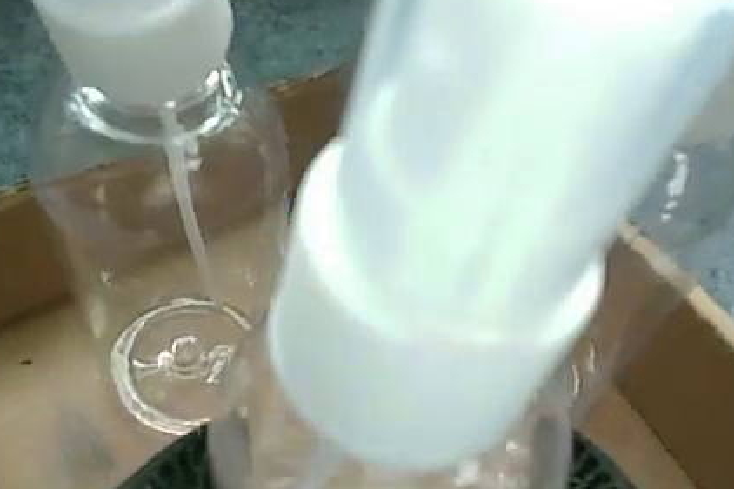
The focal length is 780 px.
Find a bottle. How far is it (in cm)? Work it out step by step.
Position in the image: (159, 159)
Opposite edges: (32, 155), (281, 123)
Span in the image = sqrt((281 - 32)^2 + (155 - 123)^2) = 251 px
True span: about 3.8 cm
Depth = focal length * true span / span in the image = 780 * 3.8 / 251 = 11.8 cm
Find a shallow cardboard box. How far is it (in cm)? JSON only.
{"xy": [4, 434], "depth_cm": 18.1}
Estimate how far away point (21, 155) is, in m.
0.23
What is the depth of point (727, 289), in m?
0.23
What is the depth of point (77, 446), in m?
0.18
